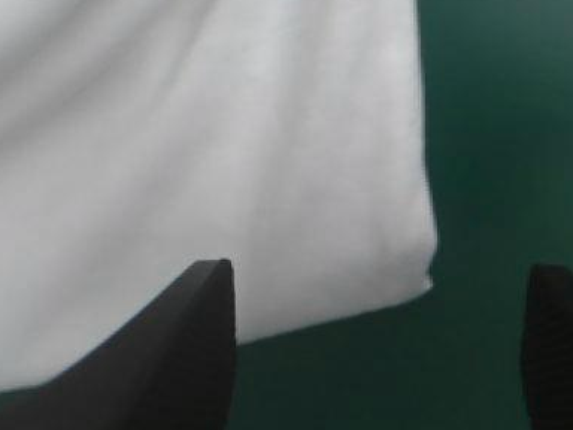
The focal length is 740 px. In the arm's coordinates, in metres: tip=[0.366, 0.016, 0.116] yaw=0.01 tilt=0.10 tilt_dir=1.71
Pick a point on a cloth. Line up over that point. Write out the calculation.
Cloth: at (158, 51)
Going straight down, the gripper lands at: (380, 236)
Error right in the image ≈ -0.044 m
Error up in the image ≈ 0.038 m
Image right, in the arm's axes = (cos(yaw), sin(yaw)) = (cos(0.01), sin(0.01)) = (1.000, 0.010)
Image up, in the arm's axes = (-sin(yaw), cos(yaw)) = (-0.010, 1.000)
Move = error right × image right + error up × image up = -0.044 × (1.000, 0.010) + 0.038 × (-0.010, 1.000) = (-0.044, 0.038) m
Target = tip + move = (0.366, 0.016) + (-0.044, 0.038) = (0.322, 0.054) m
Length of the move = √((-0.044)² + 0.038²) = 0.058 m
Lined up before the move (within 0.02 m)? 0.058 ≥ 0.02, so no
